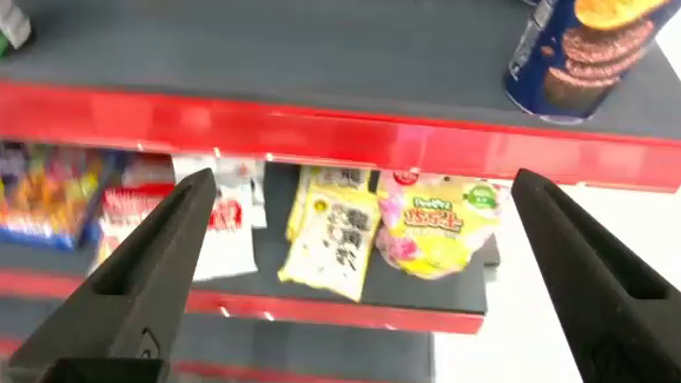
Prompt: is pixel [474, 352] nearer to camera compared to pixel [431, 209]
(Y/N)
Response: N

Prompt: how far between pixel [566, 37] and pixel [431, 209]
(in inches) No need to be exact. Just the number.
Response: 14

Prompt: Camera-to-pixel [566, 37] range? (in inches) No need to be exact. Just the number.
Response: 9

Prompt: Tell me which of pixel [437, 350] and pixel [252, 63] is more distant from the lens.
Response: pixel [437, 350]

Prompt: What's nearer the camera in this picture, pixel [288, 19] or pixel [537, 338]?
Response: pixel [288, 19]

